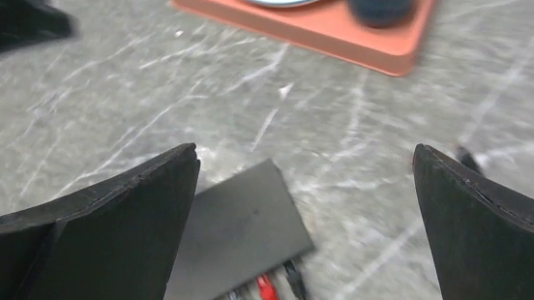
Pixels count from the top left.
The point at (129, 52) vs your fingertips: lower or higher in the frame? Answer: The point at (129, 52) is higher in the frame.
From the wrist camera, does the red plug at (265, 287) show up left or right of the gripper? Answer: Relative to the gripper, the red plug at (265, 287) is on the left.
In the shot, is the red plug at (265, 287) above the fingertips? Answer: No.
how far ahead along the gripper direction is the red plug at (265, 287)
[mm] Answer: Moving straight along its axis, the tool tip reaches the level of the red plug at (265, 287) after 14 mm.
